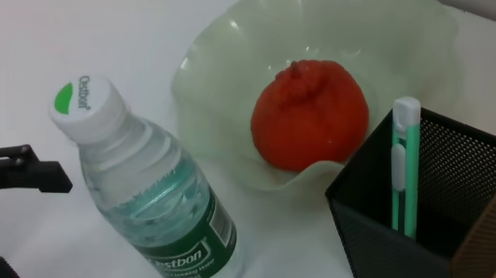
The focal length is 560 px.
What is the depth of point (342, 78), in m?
0.412
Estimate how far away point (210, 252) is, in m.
0.353
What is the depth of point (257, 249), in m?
0.407
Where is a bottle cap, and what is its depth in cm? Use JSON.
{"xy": [87, 109], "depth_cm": 26.3}
